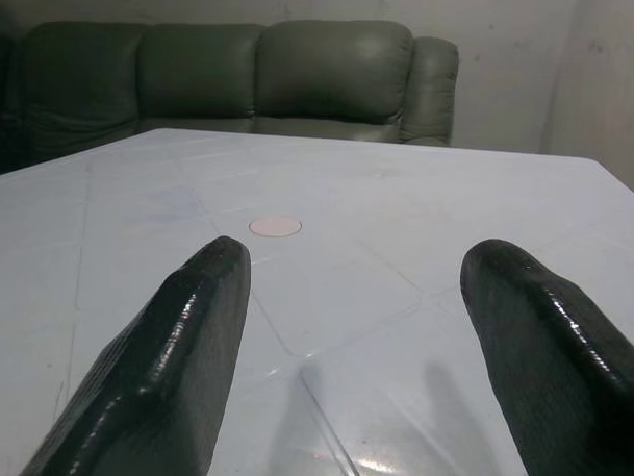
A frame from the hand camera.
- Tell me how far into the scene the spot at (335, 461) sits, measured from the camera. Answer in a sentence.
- That's 6.9 in.
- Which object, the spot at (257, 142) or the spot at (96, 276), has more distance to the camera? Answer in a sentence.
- The spot at (257, 142), it's more distant.
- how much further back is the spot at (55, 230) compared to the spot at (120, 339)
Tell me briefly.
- Estimated 12.7 in.
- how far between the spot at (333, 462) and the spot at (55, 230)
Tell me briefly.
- About 13.3 in.
